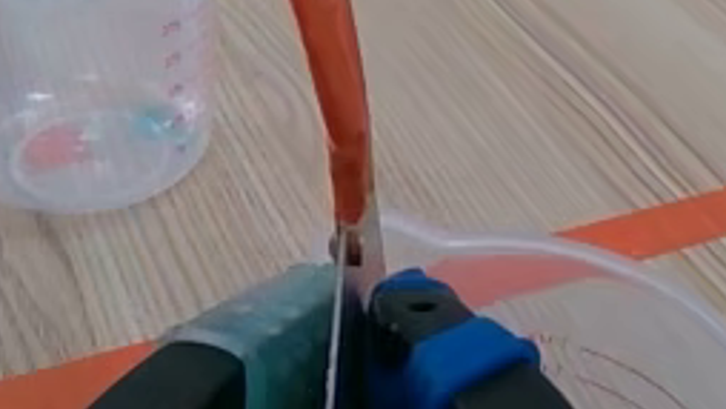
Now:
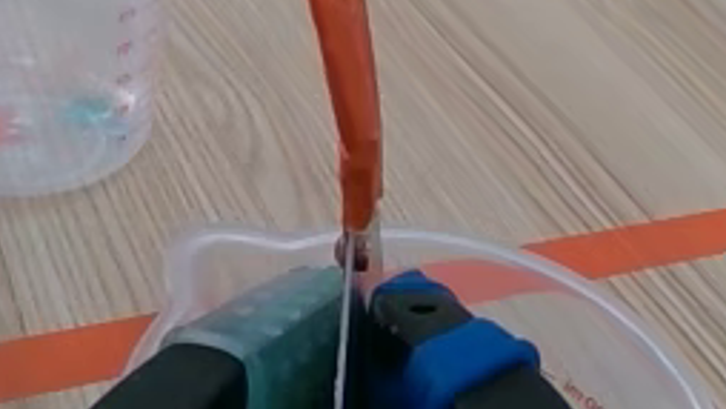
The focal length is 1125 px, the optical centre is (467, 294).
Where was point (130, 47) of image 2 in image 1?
[178, 57]
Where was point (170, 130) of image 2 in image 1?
[232, 132]
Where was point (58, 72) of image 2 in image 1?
[109, 90]
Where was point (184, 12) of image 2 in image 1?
[244, 12]
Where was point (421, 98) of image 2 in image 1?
[485, 78]
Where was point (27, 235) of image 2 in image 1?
[96, 252]
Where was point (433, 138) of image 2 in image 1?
[497, 119]
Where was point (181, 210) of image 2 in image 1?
[246, 214]
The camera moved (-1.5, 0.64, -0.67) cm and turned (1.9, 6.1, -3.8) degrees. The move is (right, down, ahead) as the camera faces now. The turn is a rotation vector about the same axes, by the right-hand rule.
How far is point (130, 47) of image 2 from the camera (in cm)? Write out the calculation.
Same point in image 1: (178, 57)
Lens distortion: small
Without the rotation = (178, 57) rotated by (-1.9, -6.1, 3.8) degrees = (65, 65)
Shift in x = 65 - 130 = -65 px
Pixels from centre = 65 - 467 = -402 px
Depth = (focal length * move right - pixels from centre * move ahead) / shift = (1125 * (-1.5) - (-402) * (-0.67)) / (-65) = (-1687.5 - 269.34) / (-65) = -1956.84 / (-65) = 30.1 cm
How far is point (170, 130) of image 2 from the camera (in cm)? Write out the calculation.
Same point in image 1: (232, 132)
Lens distortion: small
Without the rotation = (232, 132) rotated by (-1.9, -6.1, 3.8) degrees = (116, 146)
Shift in x = 116 - 170 = -54 px
Pixels from centre = 116 - 467 = -351 px
Depth = (focal length * move right - pixels from centre * move ahead) / shift = (1125 * (-1.5) - (-351) * (-0.67)) / (-54) = (-1687.5 - 235.17) / (-54) = -1922.67 / (-54) = 35.6 cm
